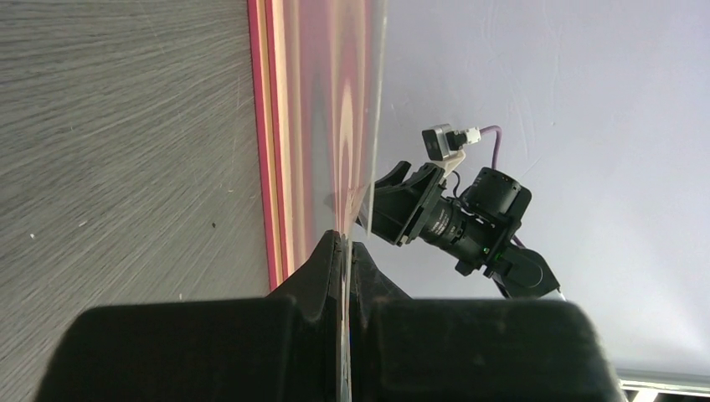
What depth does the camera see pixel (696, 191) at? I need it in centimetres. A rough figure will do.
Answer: 61 cm, roughly.
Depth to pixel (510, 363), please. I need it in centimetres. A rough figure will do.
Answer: The camera is 3 cm from pixel (510, 363).
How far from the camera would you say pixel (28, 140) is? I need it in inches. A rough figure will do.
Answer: It's about 5 in away.
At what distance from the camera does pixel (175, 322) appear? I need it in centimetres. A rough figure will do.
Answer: Approximately 3 cm.
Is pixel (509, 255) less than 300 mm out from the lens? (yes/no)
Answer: no
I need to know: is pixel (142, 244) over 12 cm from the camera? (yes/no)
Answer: yes
